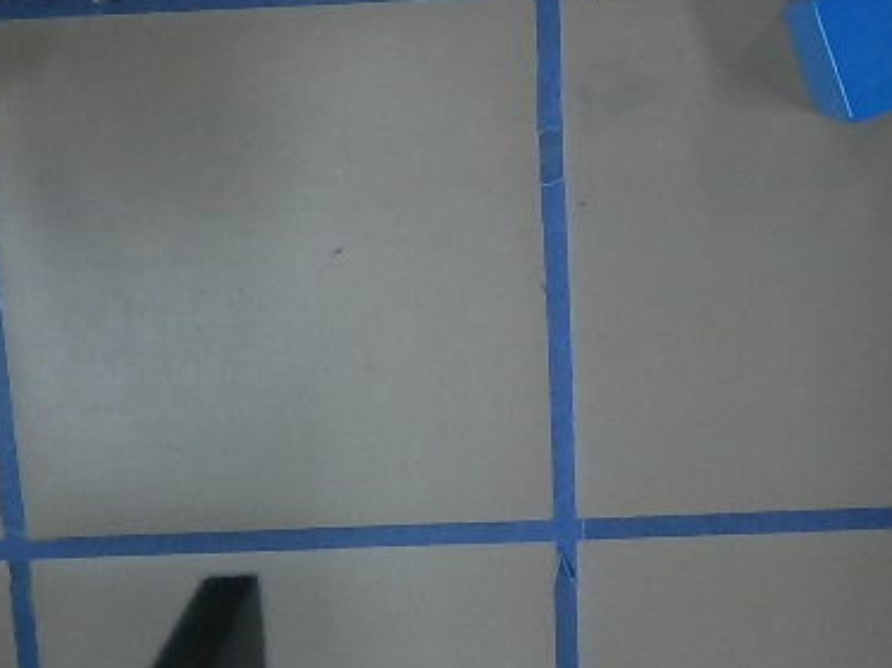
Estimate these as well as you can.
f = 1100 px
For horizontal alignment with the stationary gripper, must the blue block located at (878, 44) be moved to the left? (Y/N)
Y.
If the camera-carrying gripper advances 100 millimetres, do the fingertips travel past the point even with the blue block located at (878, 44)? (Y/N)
N.
